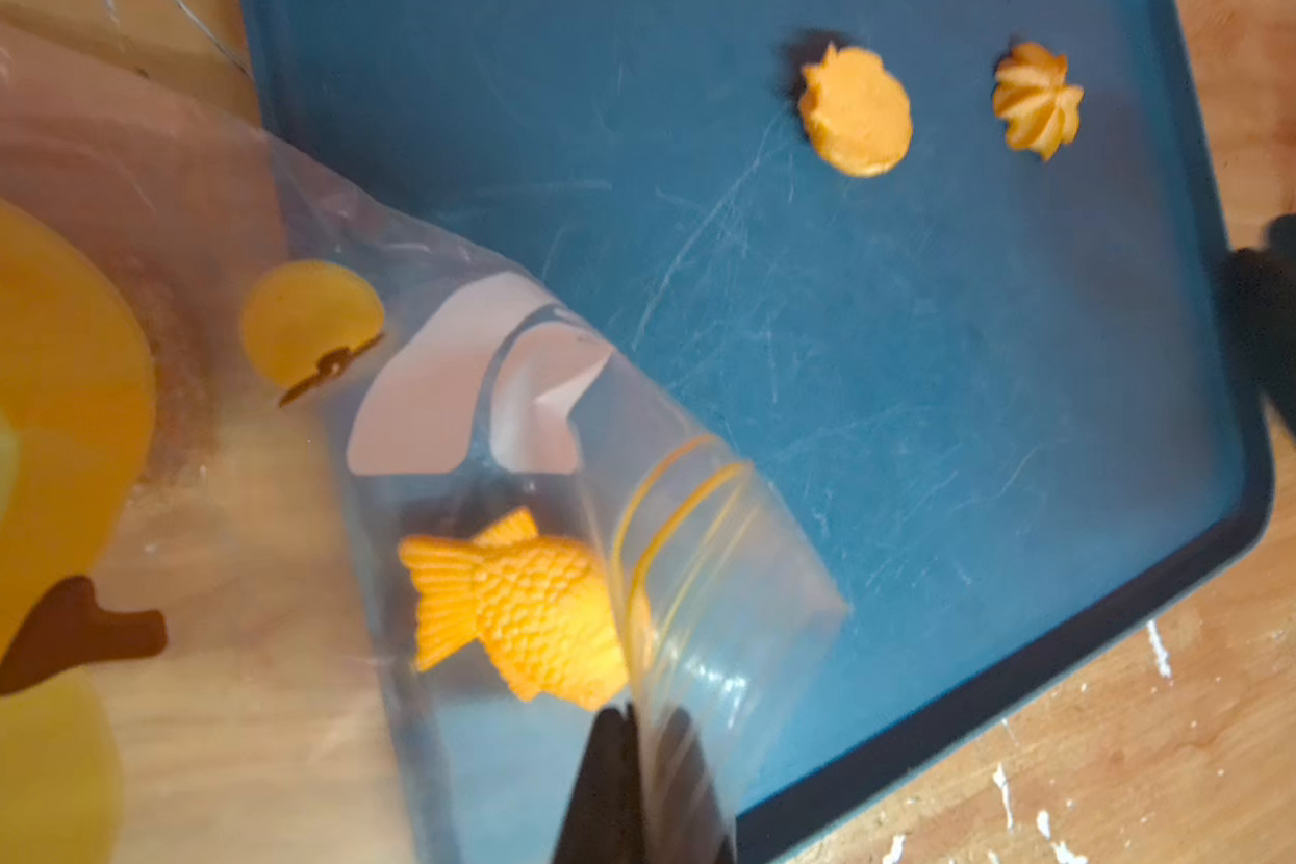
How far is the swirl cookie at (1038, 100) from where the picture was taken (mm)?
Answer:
Approximately 272 mm.
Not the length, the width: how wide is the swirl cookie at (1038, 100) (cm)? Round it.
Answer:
Close to 3 cm.
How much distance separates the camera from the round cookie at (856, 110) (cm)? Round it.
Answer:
It's about 23 cm away.
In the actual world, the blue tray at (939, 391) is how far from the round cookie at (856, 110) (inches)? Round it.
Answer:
Close to 4 in.
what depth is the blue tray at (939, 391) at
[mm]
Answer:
I'd say 251 mm.
